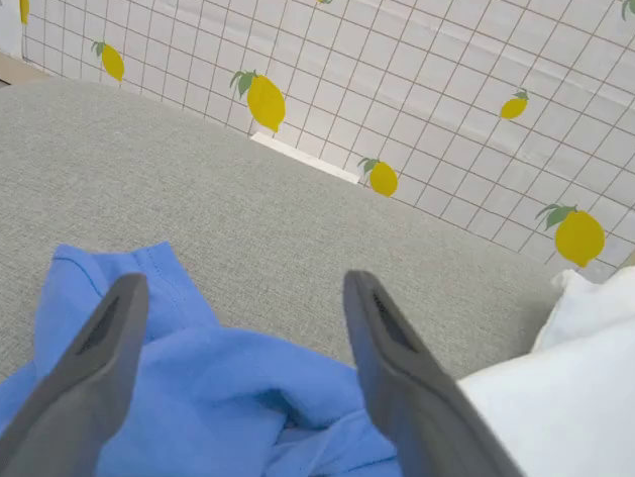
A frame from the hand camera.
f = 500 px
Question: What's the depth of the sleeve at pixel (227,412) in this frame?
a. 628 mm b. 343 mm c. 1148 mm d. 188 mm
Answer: d

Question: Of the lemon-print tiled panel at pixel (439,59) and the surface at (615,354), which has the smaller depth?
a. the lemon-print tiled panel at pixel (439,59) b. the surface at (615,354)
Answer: b

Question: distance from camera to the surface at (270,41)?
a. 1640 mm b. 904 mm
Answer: b

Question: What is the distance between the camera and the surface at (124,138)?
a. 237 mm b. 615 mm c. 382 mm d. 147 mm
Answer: c

